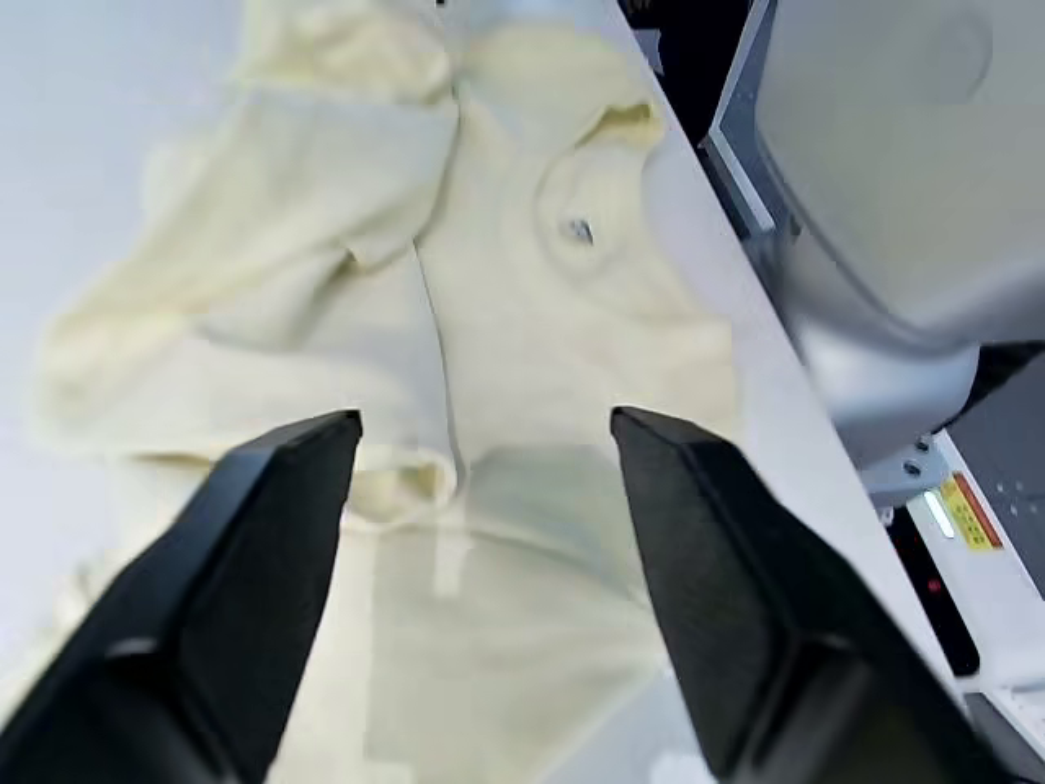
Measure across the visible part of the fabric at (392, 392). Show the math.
True size ≈ 25.1 cm
Edge pixels: (36, 392), (733, 392)
Apparent size = 733 - 36 = 697 px
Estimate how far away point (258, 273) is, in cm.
20.3
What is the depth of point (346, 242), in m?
0.22
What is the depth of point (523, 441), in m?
0.17
